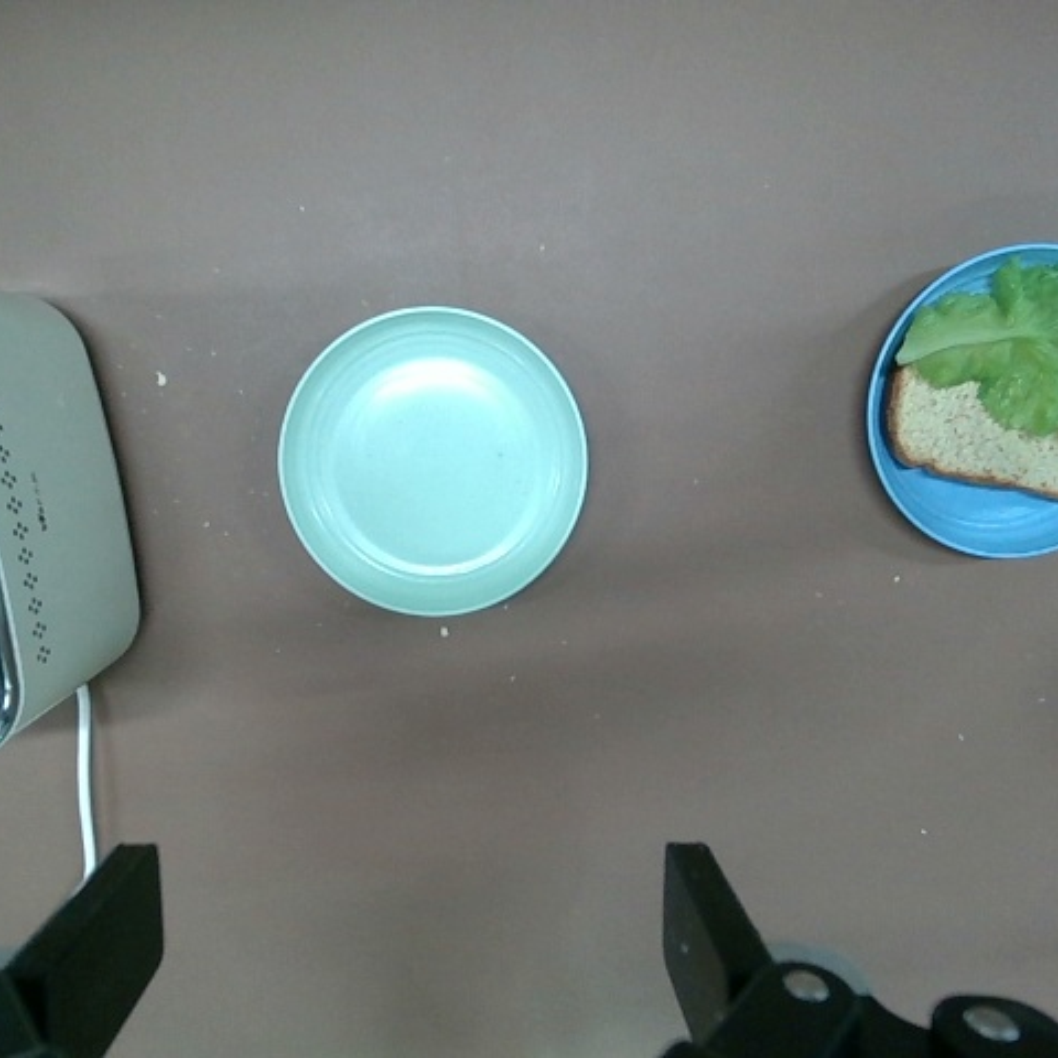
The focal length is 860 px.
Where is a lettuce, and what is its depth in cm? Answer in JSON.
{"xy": [1008, 340], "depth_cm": 52.1}
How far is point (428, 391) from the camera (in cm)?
55.4
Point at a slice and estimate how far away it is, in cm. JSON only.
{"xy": [944, 435], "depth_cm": 54.4}
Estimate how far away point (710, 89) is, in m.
0.528
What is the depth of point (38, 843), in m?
0.619
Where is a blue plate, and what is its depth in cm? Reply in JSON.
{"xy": [430, 457], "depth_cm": 56.2}
